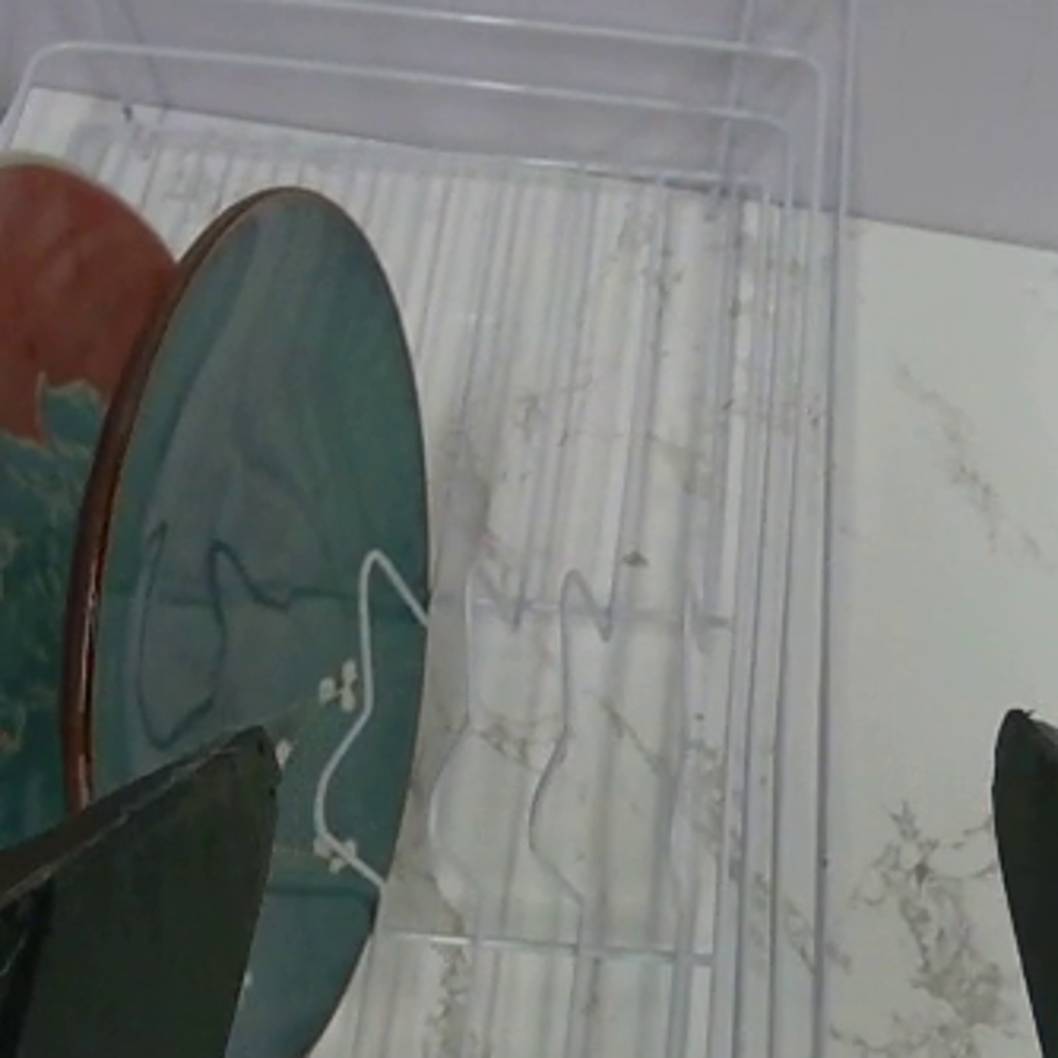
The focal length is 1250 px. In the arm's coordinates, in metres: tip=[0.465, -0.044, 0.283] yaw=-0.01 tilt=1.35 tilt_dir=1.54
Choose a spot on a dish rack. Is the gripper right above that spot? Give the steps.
Dish rack: at (574, 121)
Going straight down, the gripper lands at: (579, 1044)
Gap right in the image ≈ -0.010 m
Gap up in the image ≈ 0.344 m
Image right, in the arm's axes = (cos(yaw), sin(yaw)) = (cos(-0.01), sin(-0.01)) = (1.000, -0.010)
Image up, in the arm's axes = (-sin(yaw), cos(yaw)) = (0.010, 1.000)
Move = gap right × image right + gap up × image up = -0.010 × (1.000, -0.010) + 0.344 × (0.010, 1.000) = (-0.007, 0.344) m
New position = tip + move = (0.465, -0.044) + (-0.007, 0.344) = (0.458, 0.300) m
Distance to move = √((-0.007)² + 0.344²) = 0.344 m
Lined up (within 0.02 m)? 0.344 ≥ 0.02, so no
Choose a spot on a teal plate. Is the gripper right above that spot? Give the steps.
Teal plate: at (258, 464)
Going straight down, the gripper lands at: (579, 1044)
Gap right in the image ≈ -0.078 m
Gap up in the image ≈ 0.101 m
Image right, in the arm's axes = (cos(yaw), sin(yaw)) = (cos(-0.01), sin(-0.01)) = (1.000, -0.010)
Image up, in the arm's axes = (-sin(yaw), cos(yaw)) = (0.010, 1.000)
Move = gap right × image right + gap up × image up = -0.078 × (1.000, -0.010) + 0.101 × (0.010, 1.000) = (-0.077, 0.102) m
New position = tip + move = (0.465, -0.044) + (-0.077, 0.102) = (0.388, 0.058) m
Distance to move = √((-0.077)² + 0.102²) = 0.128 m
Lined up (within 0.02 m)? 0.128 ≥ 0.02, so no
